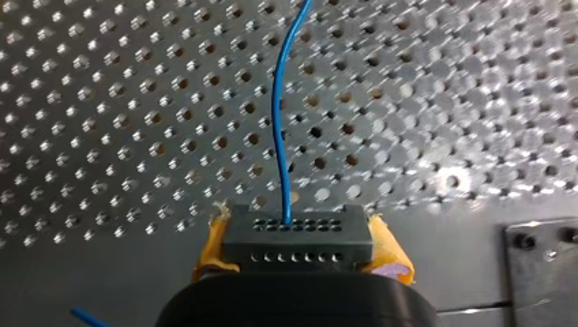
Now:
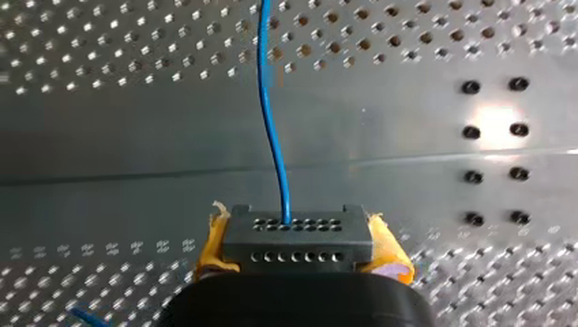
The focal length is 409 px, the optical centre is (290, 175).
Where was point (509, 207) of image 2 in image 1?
out of view
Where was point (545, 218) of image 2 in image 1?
out of view
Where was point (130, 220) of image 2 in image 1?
out of view
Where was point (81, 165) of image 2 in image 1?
out of view
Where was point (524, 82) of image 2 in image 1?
hidden
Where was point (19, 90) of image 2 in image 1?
out of view
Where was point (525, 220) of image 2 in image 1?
out of view
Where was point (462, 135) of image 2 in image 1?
hidden
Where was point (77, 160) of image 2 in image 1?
out of view
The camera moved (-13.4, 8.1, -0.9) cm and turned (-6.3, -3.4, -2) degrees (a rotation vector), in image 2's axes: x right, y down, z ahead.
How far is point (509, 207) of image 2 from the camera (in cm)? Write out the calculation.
Same point in image 1: out of view, so can't triangulate
Depth ~ 28.2 cm
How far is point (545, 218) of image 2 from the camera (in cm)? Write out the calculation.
Same point in image 1: out of view, so can't triangulate
Depth ~ 28.1 cm
